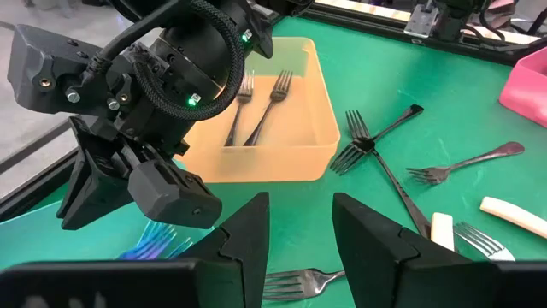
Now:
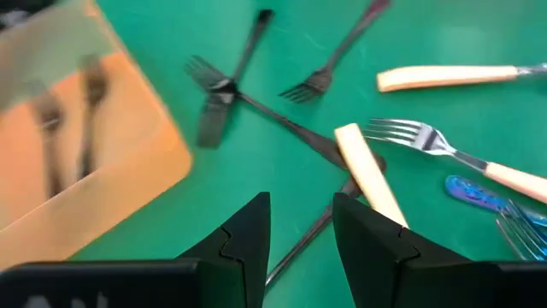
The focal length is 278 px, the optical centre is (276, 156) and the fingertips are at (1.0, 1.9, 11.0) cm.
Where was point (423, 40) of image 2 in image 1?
[534, 191]
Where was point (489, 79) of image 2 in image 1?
out of view
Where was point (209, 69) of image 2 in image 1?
[361, 124]
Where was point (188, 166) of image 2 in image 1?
[320, 175]
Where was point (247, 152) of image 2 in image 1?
[360, 189]
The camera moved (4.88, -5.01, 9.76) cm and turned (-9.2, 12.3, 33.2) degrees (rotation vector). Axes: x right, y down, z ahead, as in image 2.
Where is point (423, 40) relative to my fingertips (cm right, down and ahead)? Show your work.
Same point in image 1: (534, 191)
Lens distortion: small
Corrected for the turn = (534, 191) rotated by (9.2, -12.3, -33.2) degrees = (417, 33)
Disparity in y = 33 − 40 = -7 px, too small to triangulate
Depth ≈ 28.1 cm
Right of the camera ≈ 15.1 cm
Down from the camera ≈ -11.9 cm
From the fingertips = (right, down, depth) − fingertips = (15.1, -11.9, 28.1) − (1.0, 1.9, 11.0) = (14.1, -13.8, 17.1) cm
Between the fingers? no
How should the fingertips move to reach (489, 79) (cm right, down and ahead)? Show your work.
Same point in image 1: out of view, so can't triangulate
Depth ≈ 23.4 cm
Right of the camera ≈ 18.2 cm
Down from the camera ≈ -6.6 cm
From the fingertips = (right, down, depth) − fingertips = (18.2, -6.6, 23.4) − (1.0, 1.9, 11.0) = (17.2, -8.5, 12.4) cm
Between the fingers? no
